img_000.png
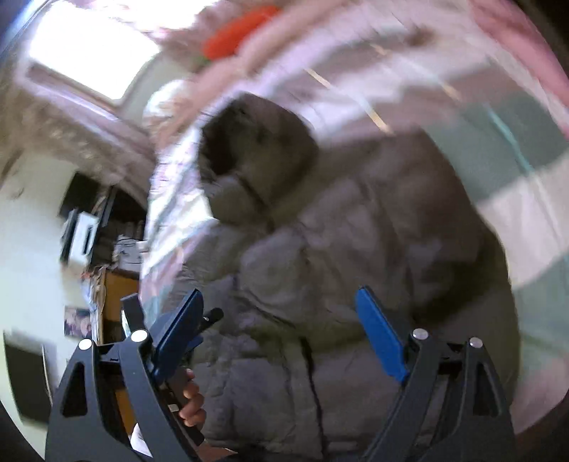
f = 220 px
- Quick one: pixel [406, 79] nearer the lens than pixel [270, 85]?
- Yes
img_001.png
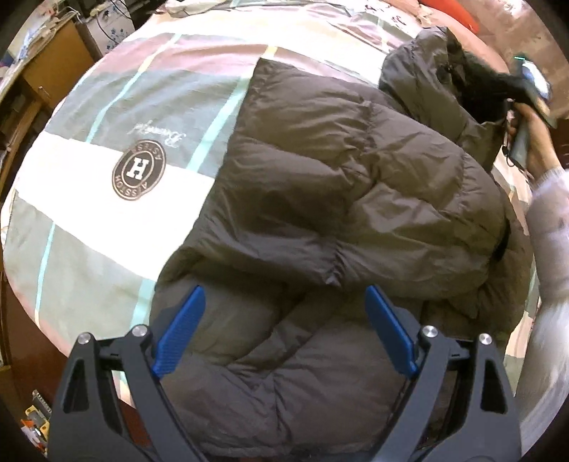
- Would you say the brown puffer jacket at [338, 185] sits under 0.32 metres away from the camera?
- Yes
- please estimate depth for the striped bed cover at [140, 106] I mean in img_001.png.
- 0.225 metres
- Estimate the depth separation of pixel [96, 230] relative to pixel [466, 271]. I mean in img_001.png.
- 0.059 metres
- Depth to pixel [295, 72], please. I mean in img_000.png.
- 0.561 metres
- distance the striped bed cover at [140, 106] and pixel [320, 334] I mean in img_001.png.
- 0.364 metres
